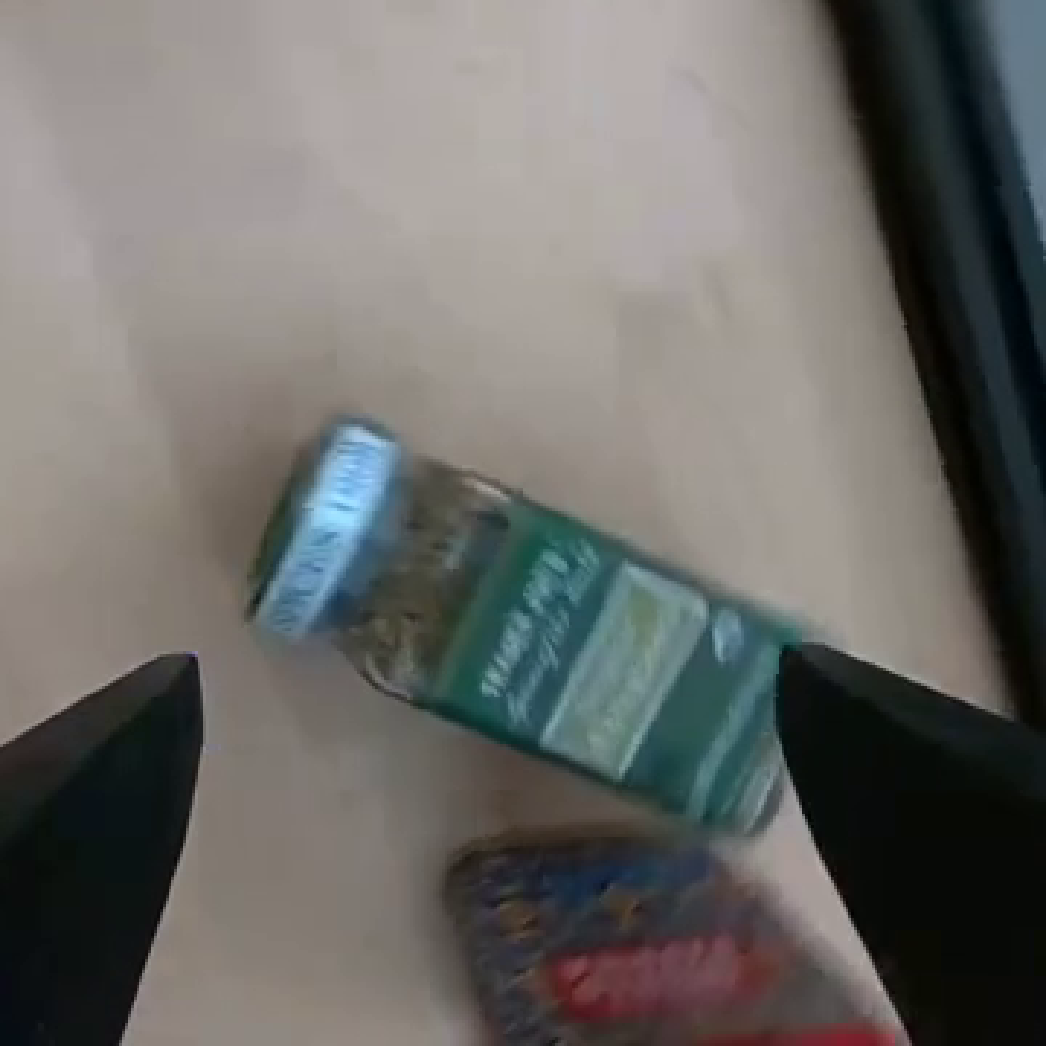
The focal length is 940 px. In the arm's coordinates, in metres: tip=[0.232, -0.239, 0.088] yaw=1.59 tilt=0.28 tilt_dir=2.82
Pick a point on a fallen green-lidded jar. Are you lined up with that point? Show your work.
Fallen green-lidded jar: at (518, 623)
Spot straight below the gripper: (420, 610)
Offset right in the image ≈ 0.016 m
Offset up in the image ≈ -0.002 m
Image right, in the arm's axes = (cos(yaw), sin(yaw)) = (cos(1.59), sin(1.59)) = (-0.019, 1.000)
Image up, in the arm's axes = (-sin(yaw), cos(yaw)) = (-1.000, -0.019)
Move = offset right × image right + offset up × image up = 0.016 × (-0.019, 1.000) + (-0.002) × (-1.000, -0.019) = (0.002, 0.016) m
New position = tip + move = (0.232, -0.239) + (0.002, 0.016) = (0.234, -0.223) m
Distance to move = √(0.002² + 0.016²) = 0.016 m
Lined up (within 0.02 m)? 0.016 < 0.02, so yes
